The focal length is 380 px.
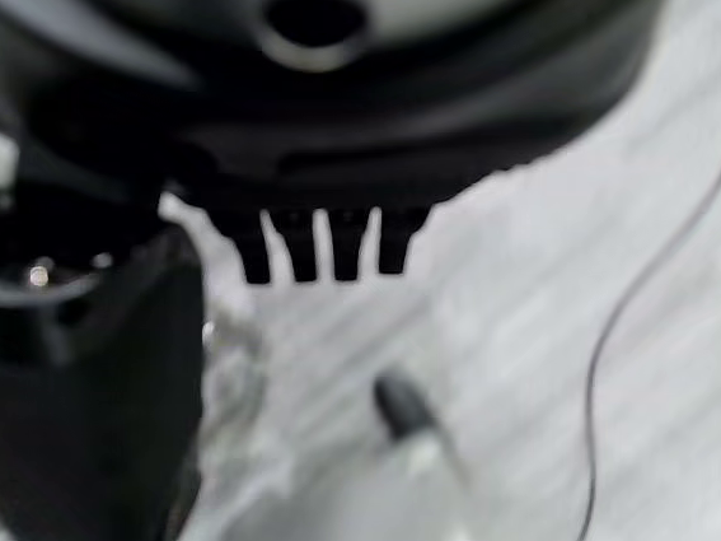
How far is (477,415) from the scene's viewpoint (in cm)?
55.0

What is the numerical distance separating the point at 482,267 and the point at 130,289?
577 millimetres

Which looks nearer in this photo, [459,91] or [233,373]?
[459,91]

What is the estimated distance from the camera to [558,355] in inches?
21.70

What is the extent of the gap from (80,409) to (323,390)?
1.818 feet

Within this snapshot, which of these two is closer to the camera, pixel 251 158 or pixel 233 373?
pixel 251 158

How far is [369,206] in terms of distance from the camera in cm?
7.8

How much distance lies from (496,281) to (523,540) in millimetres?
346

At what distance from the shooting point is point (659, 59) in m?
0.628

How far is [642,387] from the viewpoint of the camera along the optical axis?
52.6 centimetres

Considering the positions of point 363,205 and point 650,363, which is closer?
point 363,205

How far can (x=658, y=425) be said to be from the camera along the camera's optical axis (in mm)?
514

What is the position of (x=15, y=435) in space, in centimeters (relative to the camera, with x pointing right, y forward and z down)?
(-6.3, 6.6, 3.0)

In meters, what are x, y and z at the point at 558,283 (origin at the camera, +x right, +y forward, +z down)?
(0.285, 0.575, 0.019)

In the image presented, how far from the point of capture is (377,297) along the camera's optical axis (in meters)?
0.621

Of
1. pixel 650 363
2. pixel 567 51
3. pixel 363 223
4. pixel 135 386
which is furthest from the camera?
pixel 650 363

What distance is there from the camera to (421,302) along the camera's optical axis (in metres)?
0.605

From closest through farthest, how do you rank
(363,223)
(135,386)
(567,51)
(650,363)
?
(567,51), (135,386), (363,223), (650,363)

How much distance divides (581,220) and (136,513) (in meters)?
0.642

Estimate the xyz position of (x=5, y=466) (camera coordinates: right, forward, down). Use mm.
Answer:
(-68, 69, 38)

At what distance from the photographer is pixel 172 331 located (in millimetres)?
80

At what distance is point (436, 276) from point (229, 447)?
0.426 m

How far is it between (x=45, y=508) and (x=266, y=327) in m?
0.579
